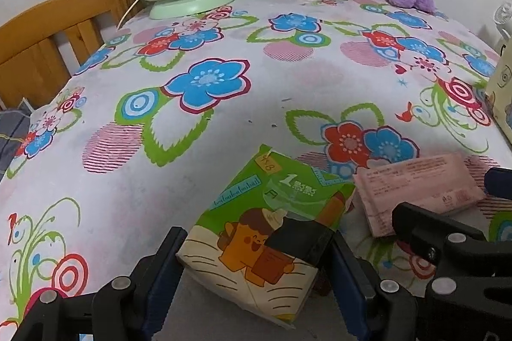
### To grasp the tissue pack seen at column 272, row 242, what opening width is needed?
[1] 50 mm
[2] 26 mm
[1]

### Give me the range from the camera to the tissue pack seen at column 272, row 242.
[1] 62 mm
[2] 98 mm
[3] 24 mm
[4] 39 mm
[2]

